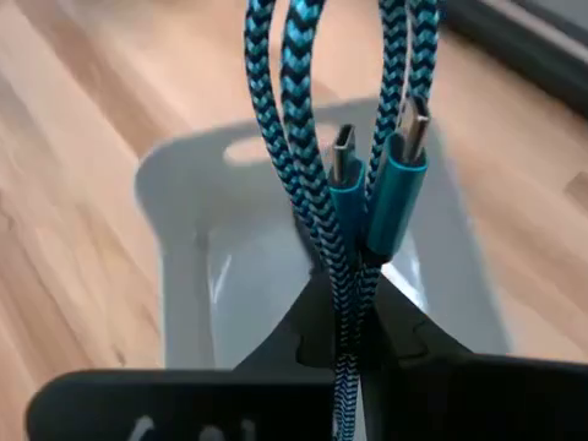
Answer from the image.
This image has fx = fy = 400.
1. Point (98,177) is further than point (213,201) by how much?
approx. 1.9 inches
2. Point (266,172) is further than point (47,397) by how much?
approx. 7.5 inches
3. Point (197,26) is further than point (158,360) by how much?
approx. 3.6 inches
